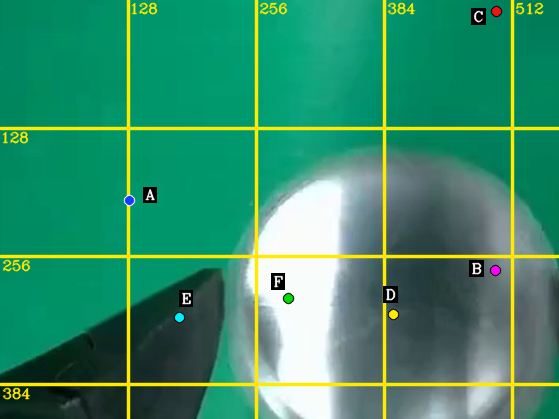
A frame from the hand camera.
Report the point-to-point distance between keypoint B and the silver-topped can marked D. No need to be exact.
approx. 21 mm
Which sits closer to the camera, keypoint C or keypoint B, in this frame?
keypoint B
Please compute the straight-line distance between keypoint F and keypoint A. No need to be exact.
approx. 153 mm
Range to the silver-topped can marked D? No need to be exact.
approx. 96 mm
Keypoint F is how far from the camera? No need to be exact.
approx. 99 mm
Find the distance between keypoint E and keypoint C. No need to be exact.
approx. 204 mm
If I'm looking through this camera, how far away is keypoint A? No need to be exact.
approx. 235 mm
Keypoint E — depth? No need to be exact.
approx. 87 mm
